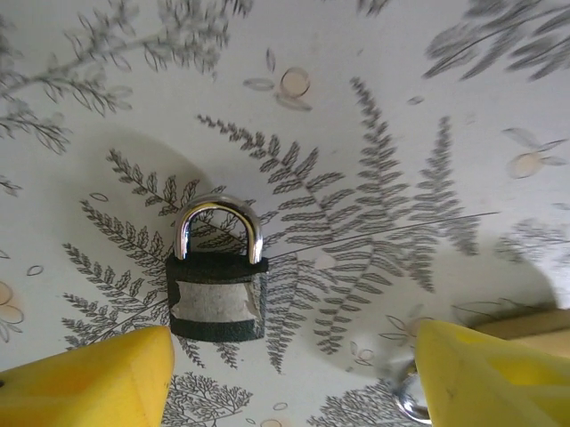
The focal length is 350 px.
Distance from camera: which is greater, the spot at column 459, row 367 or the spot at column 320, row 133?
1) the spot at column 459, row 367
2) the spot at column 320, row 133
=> 2
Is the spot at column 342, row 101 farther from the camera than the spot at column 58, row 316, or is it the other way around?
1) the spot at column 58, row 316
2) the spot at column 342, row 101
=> 1
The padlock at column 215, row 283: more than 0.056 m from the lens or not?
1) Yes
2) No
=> 1
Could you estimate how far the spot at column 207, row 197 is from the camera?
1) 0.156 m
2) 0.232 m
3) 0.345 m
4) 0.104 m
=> 4
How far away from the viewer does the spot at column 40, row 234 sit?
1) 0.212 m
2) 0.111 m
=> 2
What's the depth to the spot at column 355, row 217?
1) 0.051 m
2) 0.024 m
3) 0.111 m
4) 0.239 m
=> 3
